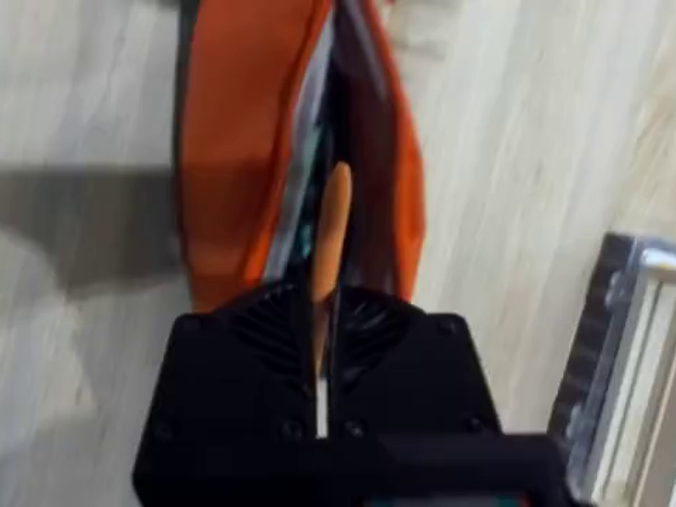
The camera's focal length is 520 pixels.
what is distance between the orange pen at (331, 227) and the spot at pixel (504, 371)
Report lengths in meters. 0.257 meters
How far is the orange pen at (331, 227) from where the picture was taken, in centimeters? 19.5 centimeters
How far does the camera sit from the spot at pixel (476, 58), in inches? 13.3 inches
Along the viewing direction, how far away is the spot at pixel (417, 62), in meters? 0.320 meters
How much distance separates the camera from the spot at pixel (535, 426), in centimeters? 41.9 centimeters
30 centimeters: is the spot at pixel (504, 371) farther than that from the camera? yep
